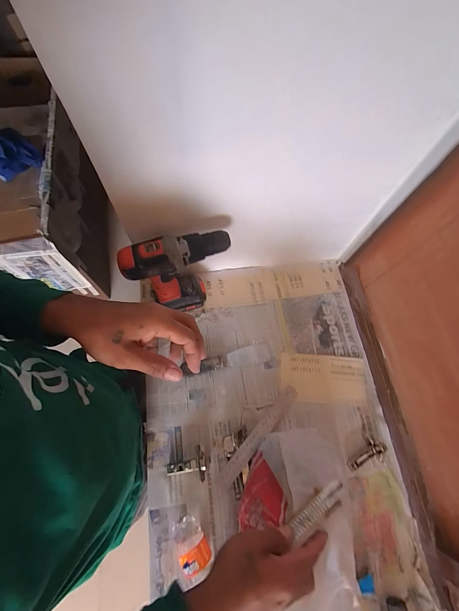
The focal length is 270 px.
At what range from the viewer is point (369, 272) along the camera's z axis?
605 millimetres

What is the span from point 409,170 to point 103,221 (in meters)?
1.373

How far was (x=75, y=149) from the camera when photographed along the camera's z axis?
1131 mm

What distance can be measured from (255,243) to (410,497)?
58.8 centimetres

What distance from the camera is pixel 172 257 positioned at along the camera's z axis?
435 millimetres

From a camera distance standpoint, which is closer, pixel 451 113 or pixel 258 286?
pixel 451 113

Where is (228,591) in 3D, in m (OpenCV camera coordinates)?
(-0.001, 0.298, 0.278)

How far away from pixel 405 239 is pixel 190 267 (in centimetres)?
44.8

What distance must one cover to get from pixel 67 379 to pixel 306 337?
0.484m

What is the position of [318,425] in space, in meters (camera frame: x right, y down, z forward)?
(0.186, 0.251, 0.559)

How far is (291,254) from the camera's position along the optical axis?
0.649m

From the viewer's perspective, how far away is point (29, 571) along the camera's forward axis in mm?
209

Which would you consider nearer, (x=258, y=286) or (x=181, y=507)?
(x=181, y=507)

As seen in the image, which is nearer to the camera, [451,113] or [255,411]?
[451,113]

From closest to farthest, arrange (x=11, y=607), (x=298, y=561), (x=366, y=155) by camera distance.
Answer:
(x=11, y=607) < (x=298, y=561) < (x=366, y=155)

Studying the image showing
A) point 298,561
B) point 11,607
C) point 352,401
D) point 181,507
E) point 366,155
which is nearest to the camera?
point 11,607

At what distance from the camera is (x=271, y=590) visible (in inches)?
11.16

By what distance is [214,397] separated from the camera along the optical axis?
56.9cm

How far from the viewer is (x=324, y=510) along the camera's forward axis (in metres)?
0.374

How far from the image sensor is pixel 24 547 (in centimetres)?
20.4

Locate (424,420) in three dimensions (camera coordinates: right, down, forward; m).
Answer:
(0.359, 0.212, 0.491)

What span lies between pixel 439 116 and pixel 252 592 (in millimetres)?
606

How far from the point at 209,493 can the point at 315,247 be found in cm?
56.1
